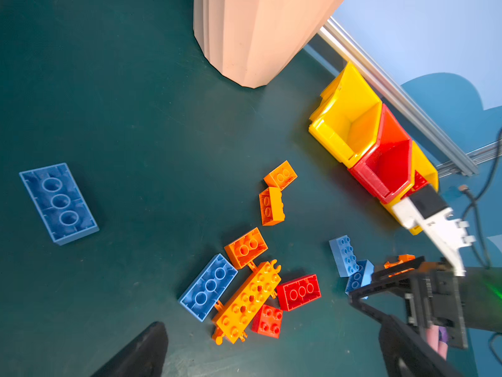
the blue brick @ (49, 182) alignment move from the gripper's centerline: left: 197 mm; up: 22 mm
remaining TCP advance to the orange brick @ (271, 203): 212 mm
the blue brick @ (49, 182) offset from the jaw tips along pointing direction: 122 mm
the orange brick @ (271, 203) offset left or right of the gripper: right: 7 mm
